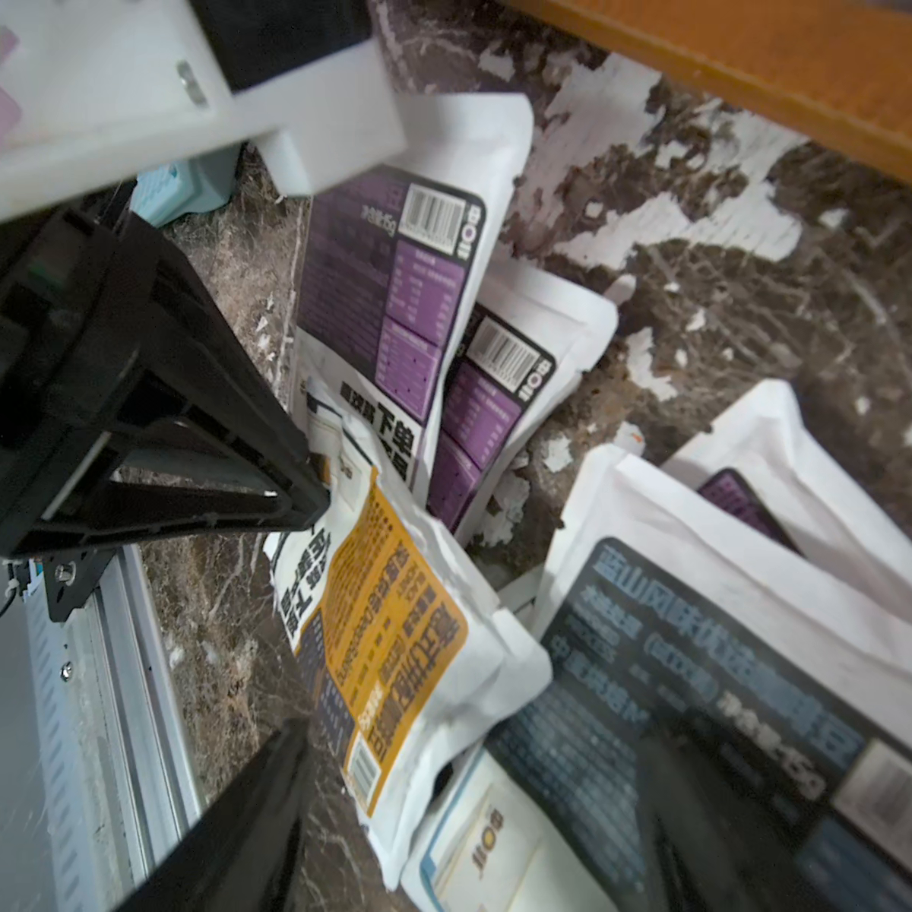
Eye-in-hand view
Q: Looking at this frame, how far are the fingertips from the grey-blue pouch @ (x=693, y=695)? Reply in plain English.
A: About 4.1 cm.
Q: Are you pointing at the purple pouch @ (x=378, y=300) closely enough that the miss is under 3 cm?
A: Nope.
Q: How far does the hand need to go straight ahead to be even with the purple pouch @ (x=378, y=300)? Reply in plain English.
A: About 8.1 cm along the axis.
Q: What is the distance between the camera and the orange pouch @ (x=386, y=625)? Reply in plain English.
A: Looks like 12.3 cm.
